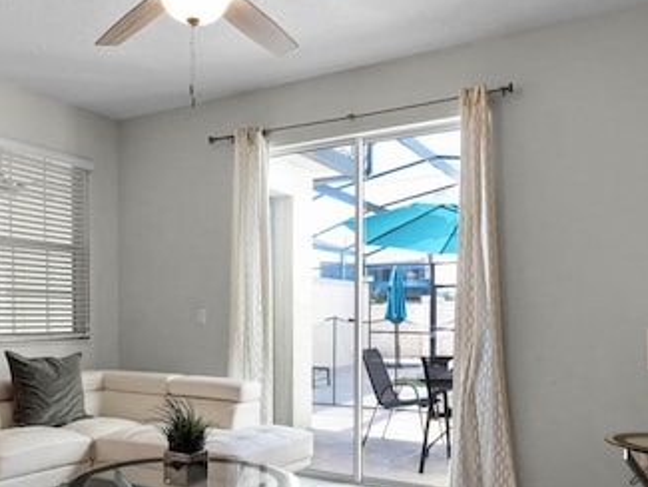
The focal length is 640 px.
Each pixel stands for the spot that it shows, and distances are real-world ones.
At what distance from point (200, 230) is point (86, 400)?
156 cm

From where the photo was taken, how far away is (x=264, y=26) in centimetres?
298

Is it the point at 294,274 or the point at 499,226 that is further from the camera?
the point at 294,274

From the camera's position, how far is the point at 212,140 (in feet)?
16.7

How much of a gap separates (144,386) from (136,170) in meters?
1.95

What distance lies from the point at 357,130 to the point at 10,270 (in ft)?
8.96

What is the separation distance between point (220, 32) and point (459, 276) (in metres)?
2.03

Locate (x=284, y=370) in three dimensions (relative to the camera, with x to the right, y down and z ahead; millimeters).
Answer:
(-331, 1042, 5184)

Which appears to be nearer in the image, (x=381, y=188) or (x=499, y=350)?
(x=499, y=350)

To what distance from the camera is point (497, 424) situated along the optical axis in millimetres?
3743

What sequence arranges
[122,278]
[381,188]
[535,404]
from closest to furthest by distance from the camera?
[535,404] < [381,188] < [122,278]

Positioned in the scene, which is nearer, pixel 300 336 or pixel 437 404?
pixel 437 404

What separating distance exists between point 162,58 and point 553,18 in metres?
2.39

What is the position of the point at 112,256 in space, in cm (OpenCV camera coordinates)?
(-183, 12, 548)

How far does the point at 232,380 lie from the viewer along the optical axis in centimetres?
428

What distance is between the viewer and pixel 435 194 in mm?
4412

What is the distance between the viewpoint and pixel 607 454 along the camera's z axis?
3.55 m

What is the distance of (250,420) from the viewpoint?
166 inches

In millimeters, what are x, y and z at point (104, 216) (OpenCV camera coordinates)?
(-1878, -222, 5441)

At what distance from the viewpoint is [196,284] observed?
16.7 feet

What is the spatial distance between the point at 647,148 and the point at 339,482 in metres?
2.80

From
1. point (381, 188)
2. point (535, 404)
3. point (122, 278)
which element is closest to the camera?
point (535, 404)

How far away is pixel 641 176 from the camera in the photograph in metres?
3.63
